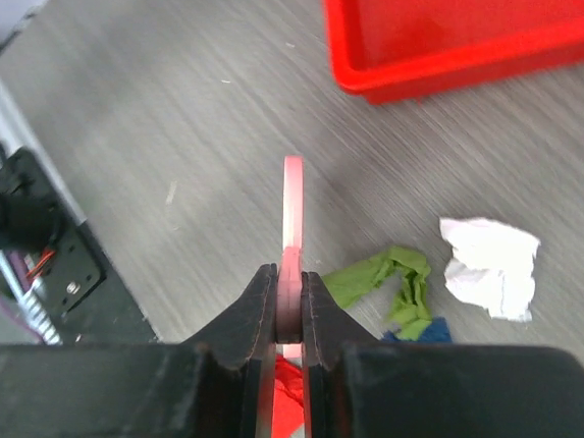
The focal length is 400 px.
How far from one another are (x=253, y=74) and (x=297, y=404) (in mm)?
307

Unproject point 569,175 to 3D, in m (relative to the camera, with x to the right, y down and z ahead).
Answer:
(0.211, -0.033, 0.299)

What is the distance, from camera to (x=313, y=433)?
0.212 feet

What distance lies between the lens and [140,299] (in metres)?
0.407

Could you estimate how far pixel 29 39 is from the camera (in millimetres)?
498

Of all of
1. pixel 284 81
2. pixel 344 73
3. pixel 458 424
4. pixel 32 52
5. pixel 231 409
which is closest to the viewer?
pixel 458 424

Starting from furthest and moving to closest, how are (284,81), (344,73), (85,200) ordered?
1. (85,200)
2. (284,81)
3. (344,73)

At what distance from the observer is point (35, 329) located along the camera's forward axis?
1.445 feet

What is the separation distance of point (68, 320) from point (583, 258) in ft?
1.588

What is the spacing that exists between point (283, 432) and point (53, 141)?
1.338 feet

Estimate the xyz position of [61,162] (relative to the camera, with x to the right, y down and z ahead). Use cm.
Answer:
(-26.5, -6.5, 46.0)

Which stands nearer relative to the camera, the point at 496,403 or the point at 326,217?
the point at 496,403

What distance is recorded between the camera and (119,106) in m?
0.442

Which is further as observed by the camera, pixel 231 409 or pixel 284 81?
pixel 284 81

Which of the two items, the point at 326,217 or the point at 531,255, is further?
the point at 326,217

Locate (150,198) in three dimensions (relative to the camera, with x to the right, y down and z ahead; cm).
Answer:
(-14.7, -2.2, 41.6)

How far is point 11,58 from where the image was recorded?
1.656 feet

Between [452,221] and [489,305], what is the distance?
70 millimetres

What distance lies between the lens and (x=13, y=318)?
0.450m

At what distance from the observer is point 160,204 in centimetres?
41.1

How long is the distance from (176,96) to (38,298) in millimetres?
273

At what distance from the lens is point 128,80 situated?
1.449 ft

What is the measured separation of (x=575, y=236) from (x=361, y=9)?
0.856 ft
